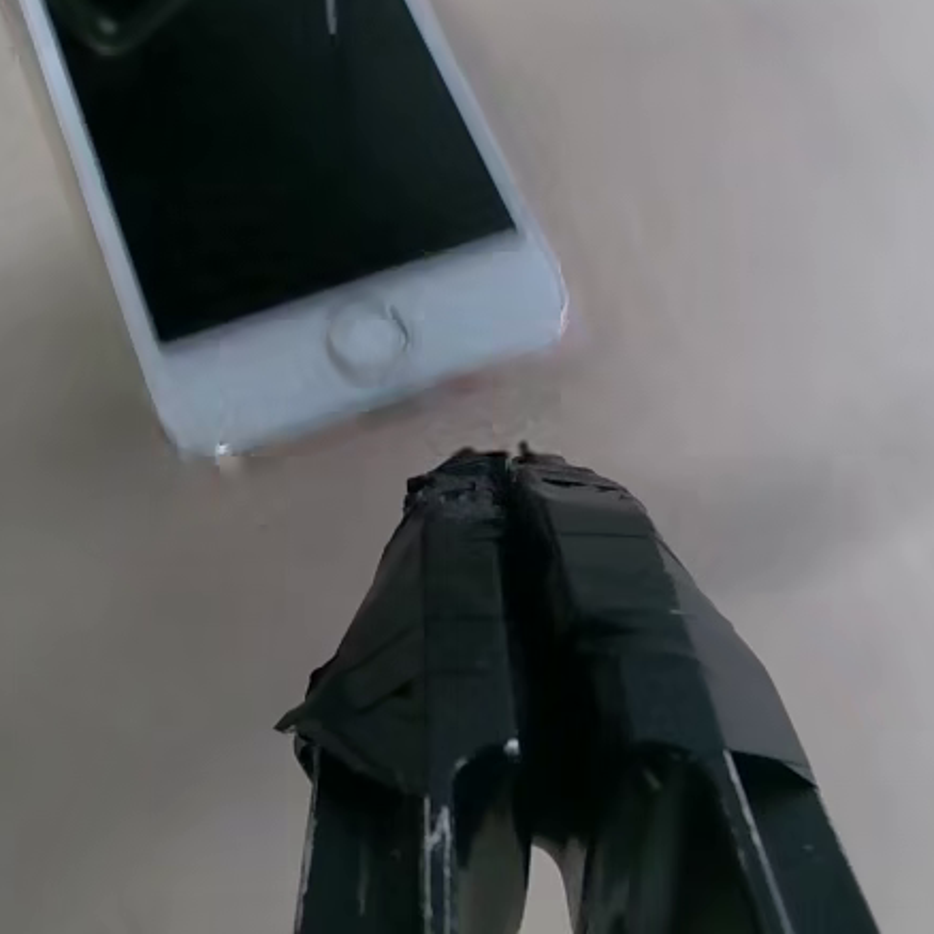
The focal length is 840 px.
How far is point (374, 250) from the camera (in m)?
0.121
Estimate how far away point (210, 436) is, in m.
0.114
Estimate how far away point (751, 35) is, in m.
0.145
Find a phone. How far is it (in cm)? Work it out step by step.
Pixel: (323, 242)
Endpoints: (82, 196), (451, 57)
Size in the image = √((451 - 82)² + (196 - 57)²) = 394 px
True size ≈ 6.1 cm
Distance = focal length × true size / size in the image = 840 × 6.1 / 394 = 13.0 cm
